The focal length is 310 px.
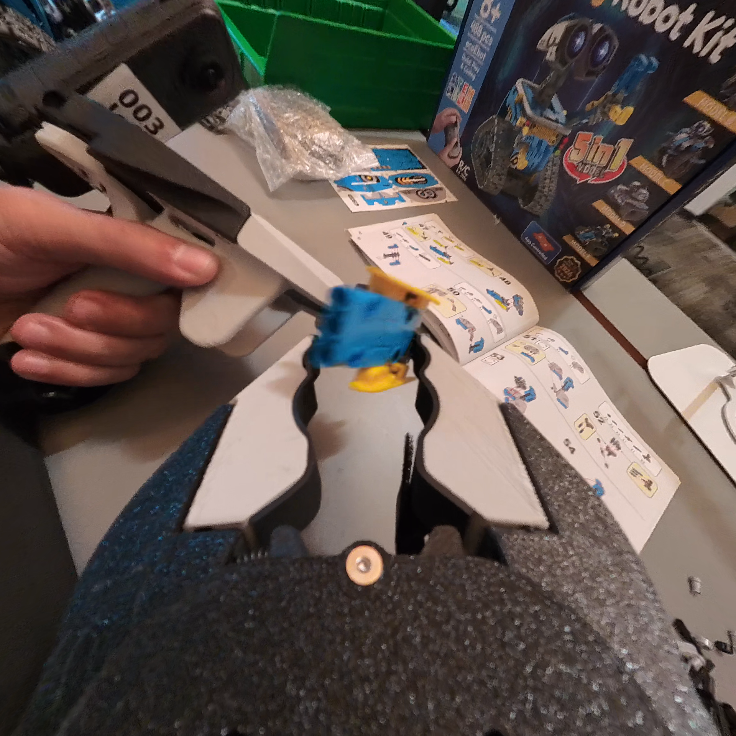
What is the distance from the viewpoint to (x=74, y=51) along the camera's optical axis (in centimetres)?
13.4

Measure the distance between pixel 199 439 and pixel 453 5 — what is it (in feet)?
9.709

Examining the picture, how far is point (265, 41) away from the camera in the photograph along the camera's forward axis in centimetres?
45.3

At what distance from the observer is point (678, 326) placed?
1.338 ft

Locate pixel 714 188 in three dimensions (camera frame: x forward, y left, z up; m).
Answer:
(2.434, -2.733, 1.416)

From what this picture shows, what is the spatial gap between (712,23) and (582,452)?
32.5cm

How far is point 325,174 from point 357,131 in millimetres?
182

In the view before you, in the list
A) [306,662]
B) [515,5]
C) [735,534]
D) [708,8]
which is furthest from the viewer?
[515,5]

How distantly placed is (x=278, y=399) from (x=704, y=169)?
0.377 m

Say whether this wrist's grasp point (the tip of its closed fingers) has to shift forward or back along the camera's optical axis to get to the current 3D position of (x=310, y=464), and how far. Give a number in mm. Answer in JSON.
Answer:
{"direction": "back", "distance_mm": 78}

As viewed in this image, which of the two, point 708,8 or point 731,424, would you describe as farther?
point 731,424

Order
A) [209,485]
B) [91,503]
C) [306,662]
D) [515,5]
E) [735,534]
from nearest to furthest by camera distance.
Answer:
[306,662] < [209,485] < [91,503] < [735,534] < [515,5]

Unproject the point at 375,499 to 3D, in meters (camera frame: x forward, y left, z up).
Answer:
(0.198, -0.005, -0.084)

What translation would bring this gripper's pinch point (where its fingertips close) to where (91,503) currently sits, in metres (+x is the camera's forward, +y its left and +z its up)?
(0.006, 0.141, -0.085)

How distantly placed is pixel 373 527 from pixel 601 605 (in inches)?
6.09

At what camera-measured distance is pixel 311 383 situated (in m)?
0.104

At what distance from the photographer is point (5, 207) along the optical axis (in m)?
0.107

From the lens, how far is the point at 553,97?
317 mm

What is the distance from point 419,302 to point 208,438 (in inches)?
3.33

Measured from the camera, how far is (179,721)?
37mm

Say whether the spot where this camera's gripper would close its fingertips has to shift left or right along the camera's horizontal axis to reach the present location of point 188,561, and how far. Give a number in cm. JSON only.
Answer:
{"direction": "left", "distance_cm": 3.1}

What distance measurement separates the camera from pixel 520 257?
0.389m

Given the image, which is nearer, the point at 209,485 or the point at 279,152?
the point at 209,485

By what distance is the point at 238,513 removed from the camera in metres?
0.063

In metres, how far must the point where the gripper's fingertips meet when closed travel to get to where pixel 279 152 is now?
0.273

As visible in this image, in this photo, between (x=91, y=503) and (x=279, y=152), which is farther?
(x=279, y=152)

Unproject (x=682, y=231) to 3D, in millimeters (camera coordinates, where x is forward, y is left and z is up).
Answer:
(2559, -2610, 1130)
